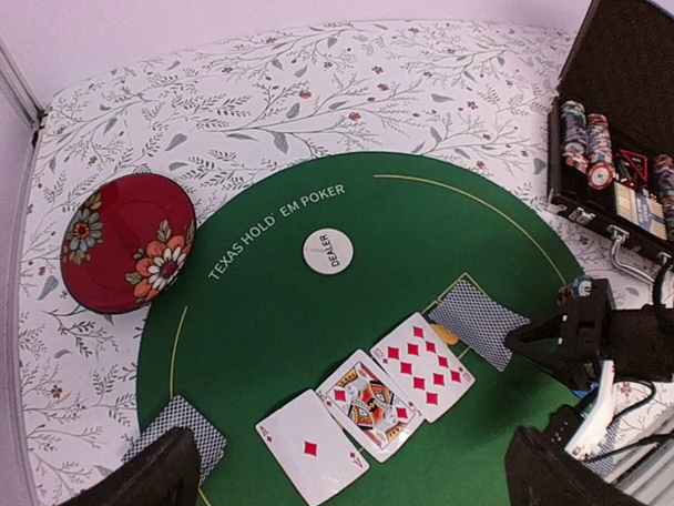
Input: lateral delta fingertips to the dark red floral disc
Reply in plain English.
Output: The lateral offset of the dark red floral disc from the gripper fingertips is 23.0 centimeters left.
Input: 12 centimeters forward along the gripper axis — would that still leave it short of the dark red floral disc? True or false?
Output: True
